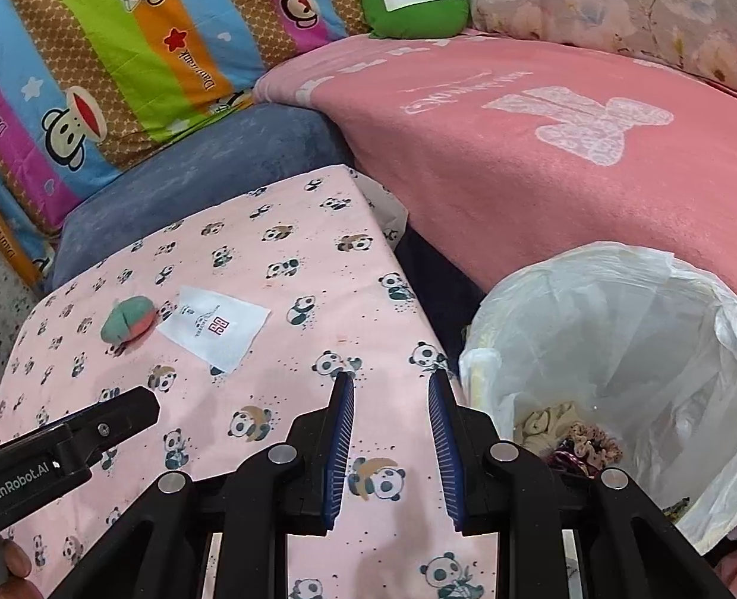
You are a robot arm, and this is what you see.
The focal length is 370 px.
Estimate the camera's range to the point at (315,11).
It's roughly 876 millimetres from the lens.
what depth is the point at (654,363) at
282 millimetres, roughly.
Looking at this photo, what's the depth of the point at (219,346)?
About 305 millimetres from the camera.
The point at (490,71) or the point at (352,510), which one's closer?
The point at (352,510), it seems.
